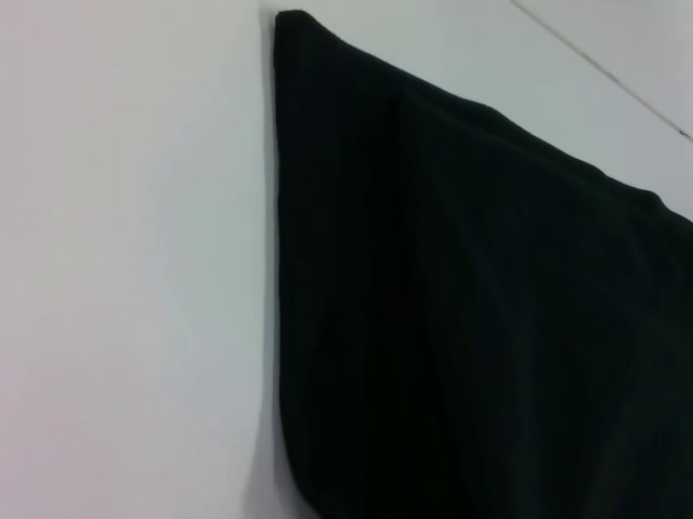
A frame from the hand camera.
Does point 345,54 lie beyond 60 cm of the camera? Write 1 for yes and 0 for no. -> 0
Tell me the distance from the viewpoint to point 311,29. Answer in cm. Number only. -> 25
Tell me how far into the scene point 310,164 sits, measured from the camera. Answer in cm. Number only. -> 23
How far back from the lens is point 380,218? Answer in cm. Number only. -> 23
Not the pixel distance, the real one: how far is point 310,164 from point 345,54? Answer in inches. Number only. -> 2
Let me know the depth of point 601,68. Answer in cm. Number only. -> 44
